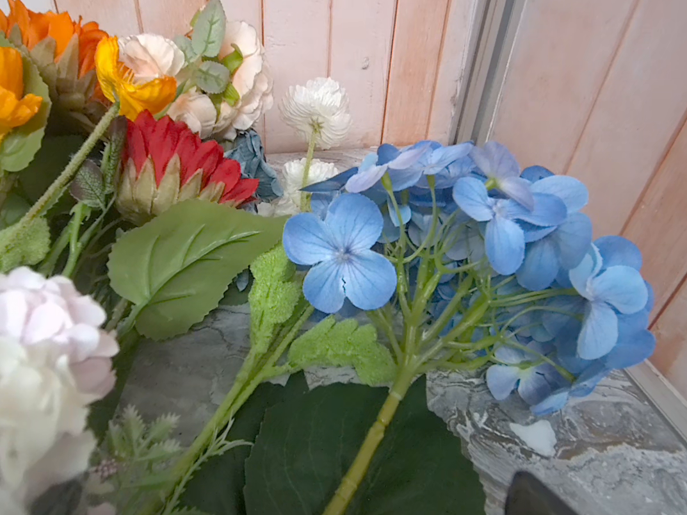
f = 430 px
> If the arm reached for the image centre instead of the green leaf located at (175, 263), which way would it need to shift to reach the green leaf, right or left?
left
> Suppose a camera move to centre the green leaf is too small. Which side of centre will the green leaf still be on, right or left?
left
